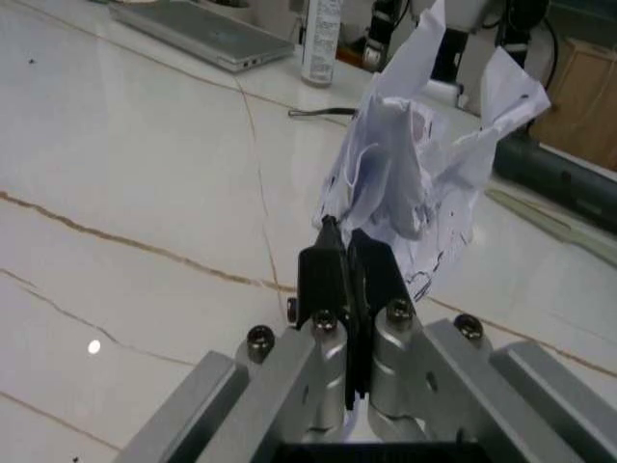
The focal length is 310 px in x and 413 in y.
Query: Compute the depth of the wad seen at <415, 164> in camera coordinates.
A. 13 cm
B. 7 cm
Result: A
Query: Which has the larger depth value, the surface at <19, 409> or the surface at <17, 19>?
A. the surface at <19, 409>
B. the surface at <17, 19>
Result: B
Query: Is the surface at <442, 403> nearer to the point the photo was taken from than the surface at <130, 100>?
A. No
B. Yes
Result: B
